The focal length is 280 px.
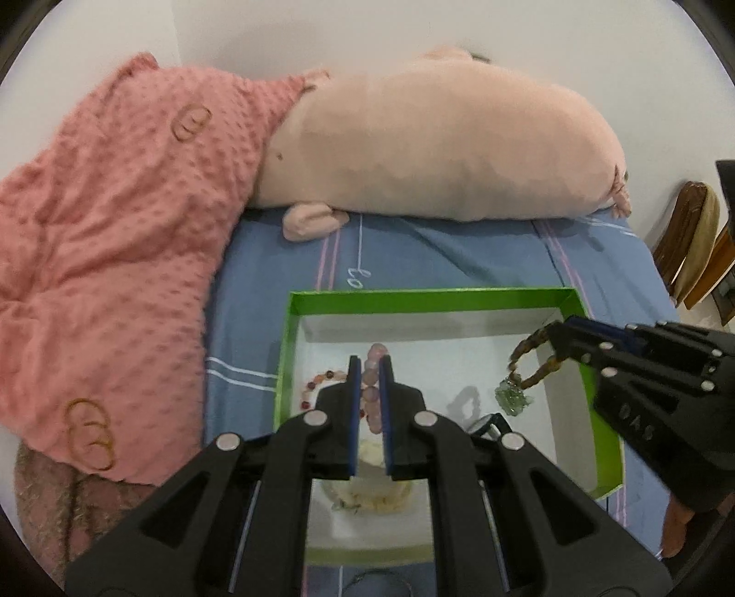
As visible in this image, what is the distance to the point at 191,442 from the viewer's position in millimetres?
183

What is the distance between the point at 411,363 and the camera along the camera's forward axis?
265 mm

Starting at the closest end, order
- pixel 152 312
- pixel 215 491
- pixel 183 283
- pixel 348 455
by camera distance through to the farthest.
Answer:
pixel 215 491 < pixel 348 455 < pixel 152 312 < pixel 183 283

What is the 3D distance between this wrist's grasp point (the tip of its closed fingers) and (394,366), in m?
0.14

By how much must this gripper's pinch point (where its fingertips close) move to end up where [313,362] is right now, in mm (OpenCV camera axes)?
(-51, 32, 133)

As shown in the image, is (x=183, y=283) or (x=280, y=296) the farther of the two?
(x=280, y=296)

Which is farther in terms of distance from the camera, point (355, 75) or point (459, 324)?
point (355, 75)

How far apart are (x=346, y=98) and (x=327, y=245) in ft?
0.66

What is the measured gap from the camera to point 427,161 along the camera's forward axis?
0.994ft

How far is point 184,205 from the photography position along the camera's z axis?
23.8 centimetres

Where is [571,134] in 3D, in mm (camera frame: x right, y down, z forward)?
(286, -222, 273)

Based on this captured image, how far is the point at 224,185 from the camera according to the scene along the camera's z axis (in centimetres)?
27.7

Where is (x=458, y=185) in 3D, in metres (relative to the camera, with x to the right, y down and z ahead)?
(0.110, -0.130, 0.313)

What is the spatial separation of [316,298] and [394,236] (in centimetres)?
17.3

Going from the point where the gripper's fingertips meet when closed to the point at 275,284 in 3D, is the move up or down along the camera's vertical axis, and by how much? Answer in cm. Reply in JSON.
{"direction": "up", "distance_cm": 4.4}

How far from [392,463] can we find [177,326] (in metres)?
0.24

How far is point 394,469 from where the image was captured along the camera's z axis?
66 millimetres

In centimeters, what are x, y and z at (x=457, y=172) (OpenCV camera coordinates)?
(10.7, -14.3, 30.4)

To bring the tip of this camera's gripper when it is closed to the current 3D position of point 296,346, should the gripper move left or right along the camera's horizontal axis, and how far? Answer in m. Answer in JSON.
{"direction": "left", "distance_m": 0.060}

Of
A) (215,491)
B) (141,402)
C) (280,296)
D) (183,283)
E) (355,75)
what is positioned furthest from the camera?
(355,75)

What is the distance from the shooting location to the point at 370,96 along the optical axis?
0.990 ft

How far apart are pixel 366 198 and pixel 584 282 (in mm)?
336

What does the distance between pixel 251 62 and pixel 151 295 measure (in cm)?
46.6

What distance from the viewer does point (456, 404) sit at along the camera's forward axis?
0.24 m

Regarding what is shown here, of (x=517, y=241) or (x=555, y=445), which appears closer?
(x=555, y=445)

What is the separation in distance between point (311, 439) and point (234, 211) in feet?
1.00

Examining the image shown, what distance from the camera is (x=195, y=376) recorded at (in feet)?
0.71
